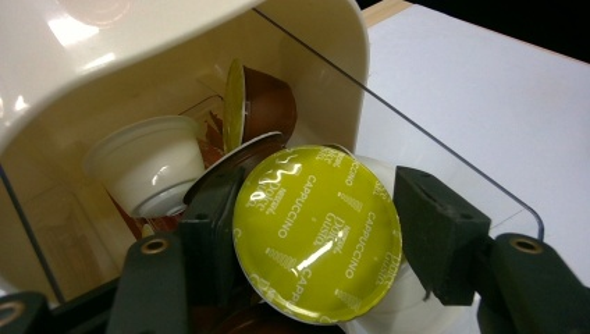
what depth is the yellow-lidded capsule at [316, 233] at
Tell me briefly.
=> About 0.085 m from the camera.
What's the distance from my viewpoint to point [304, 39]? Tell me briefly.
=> 0.135 m or so.
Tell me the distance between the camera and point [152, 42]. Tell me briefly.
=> Estimated at 0.061 m.
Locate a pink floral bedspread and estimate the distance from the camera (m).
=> There isn't a pink floral bedspread in this view.
